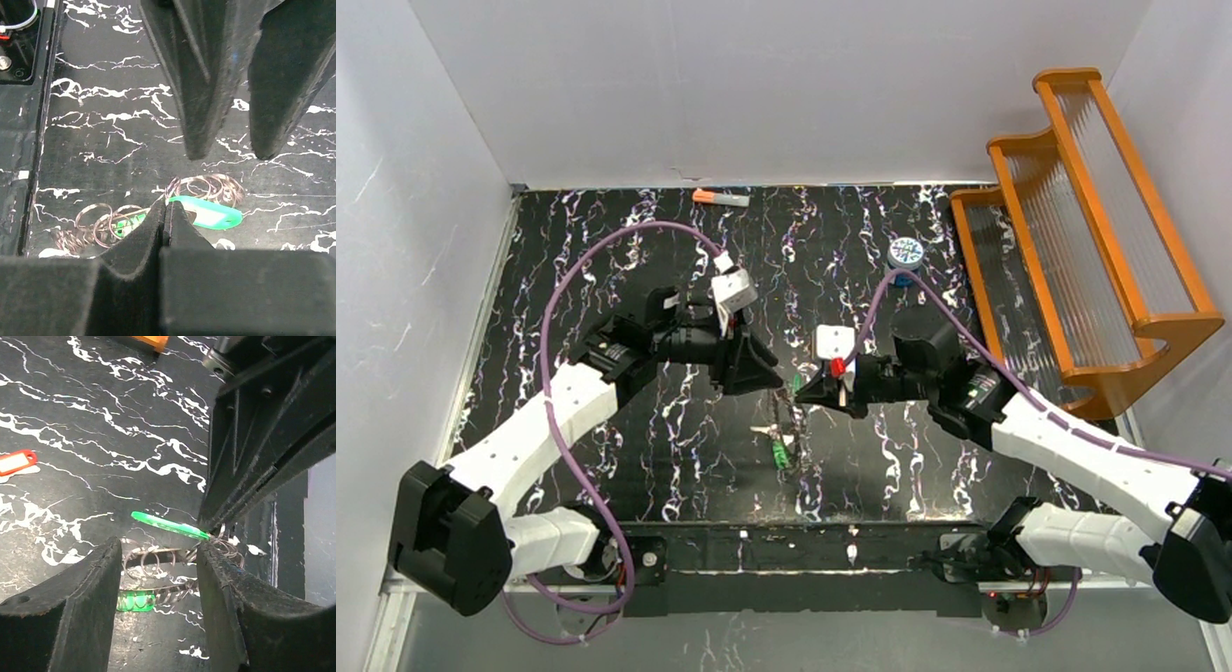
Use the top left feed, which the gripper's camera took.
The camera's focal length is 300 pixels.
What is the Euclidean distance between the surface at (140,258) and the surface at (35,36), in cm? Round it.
40 cm.
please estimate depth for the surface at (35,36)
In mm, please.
394 mm.
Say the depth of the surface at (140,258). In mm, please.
80 mm.
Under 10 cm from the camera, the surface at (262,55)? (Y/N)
N.
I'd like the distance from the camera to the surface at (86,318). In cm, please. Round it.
3 cm.
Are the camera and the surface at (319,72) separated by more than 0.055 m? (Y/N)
Y.
